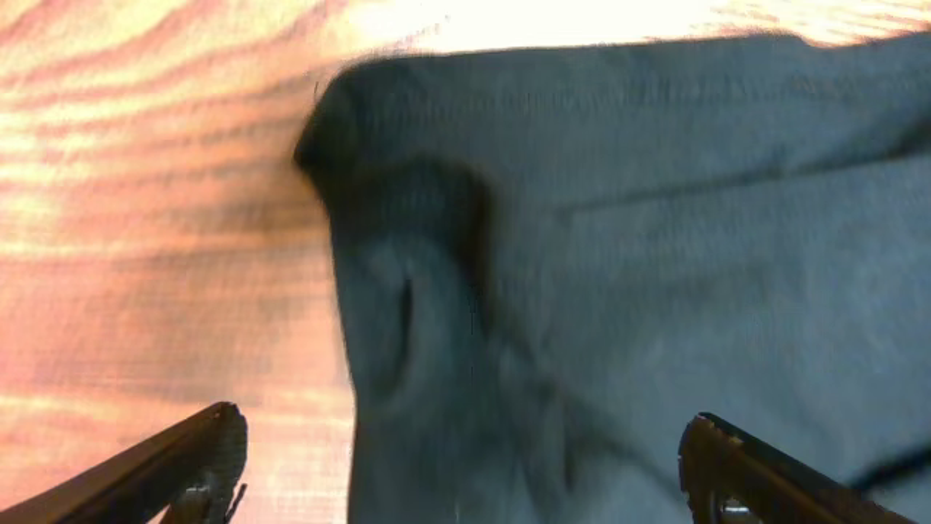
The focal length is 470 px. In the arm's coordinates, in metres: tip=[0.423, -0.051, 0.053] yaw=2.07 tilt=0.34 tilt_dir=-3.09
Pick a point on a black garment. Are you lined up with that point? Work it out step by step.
Black garment: pixel (632, 213)
Going straight down, the gripper lands at: (436, 338)
Gap right in the image ≈ 0.065 m
Gap up in the image ≈ 0.041 m
Image right, in the arm's axes = (cos(yaw), sin(yaw)) = (cos(2.07), sin(2.07)) = (-0.479, 0.878)
Image up, in the arm's axes = (-sin(yaw), cos(yaw)) = (-0.878, -0.479)
Move = gap right × image right + gap up × image up = 0.065 × (-0.479, 0.878) + 0.041 × (-0.878, -0.479) = (-0.067, 0.037) m
Target = tip + move = (0.423, -0.051) + (-0.067, 0.037) = (0.356, -0.014) m
Length of the move = √((-0.067)² + 0.037²) = 0.077 m
Lined up (within 0.02 m)? 0.077 ≥ 0.02, so no
